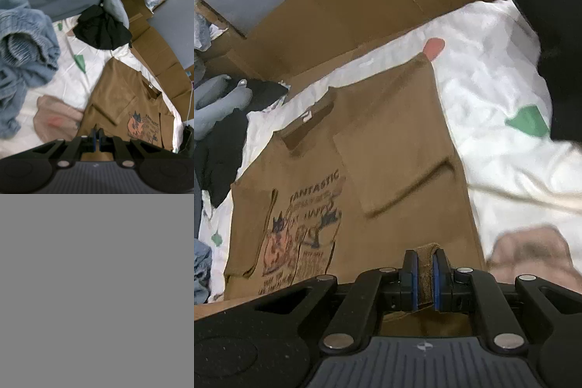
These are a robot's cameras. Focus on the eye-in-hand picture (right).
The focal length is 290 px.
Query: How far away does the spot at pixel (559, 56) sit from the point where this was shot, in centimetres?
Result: Around 22.0 centimetres
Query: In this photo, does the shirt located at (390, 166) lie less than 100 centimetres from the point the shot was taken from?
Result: Yes
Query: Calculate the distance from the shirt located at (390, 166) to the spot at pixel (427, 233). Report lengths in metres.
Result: Around 0.115 metres
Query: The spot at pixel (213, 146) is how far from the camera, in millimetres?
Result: Around 736 millimetres
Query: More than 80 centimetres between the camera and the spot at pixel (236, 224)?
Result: No
